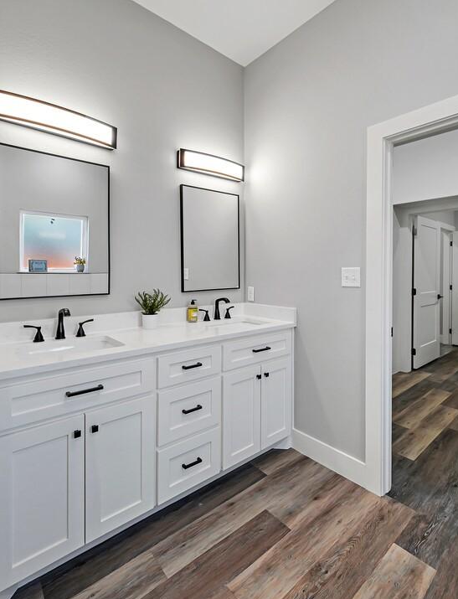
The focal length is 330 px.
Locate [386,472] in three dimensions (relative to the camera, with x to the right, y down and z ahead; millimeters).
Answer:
(912, 1006, 1895)

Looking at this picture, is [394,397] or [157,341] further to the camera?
[394,397]

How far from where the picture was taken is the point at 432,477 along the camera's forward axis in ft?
6.70

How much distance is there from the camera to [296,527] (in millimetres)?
1649

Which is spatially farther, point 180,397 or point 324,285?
point 324,285

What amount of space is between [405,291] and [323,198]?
2.63m

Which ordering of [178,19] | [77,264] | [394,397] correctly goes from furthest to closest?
[394,397]
[178,19]
[77,264]

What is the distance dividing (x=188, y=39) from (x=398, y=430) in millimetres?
3347

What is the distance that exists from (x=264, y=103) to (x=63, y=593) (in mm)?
3109

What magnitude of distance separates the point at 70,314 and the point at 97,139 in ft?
3.34

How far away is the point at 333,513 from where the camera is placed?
68.7 inches

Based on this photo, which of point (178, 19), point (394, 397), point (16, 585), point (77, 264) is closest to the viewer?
point (16, 585)

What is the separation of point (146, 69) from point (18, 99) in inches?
34.4

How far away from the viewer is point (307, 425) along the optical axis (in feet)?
7.61

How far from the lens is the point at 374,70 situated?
1.89 metres

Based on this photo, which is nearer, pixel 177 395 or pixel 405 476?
pixel 177 395

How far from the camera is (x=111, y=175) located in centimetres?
205

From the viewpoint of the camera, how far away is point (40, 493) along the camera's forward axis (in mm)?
1291

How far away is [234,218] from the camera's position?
269 cm

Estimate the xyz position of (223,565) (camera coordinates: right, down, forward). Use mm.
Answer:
(-26, 1170, 1431)

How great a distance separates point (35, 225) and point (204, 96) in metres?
1.58

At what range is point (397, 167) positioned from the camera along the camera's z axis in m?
3.78

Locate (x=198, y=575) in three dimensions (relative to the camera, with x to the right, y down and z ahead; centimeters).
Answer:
(-13, 117, 139)
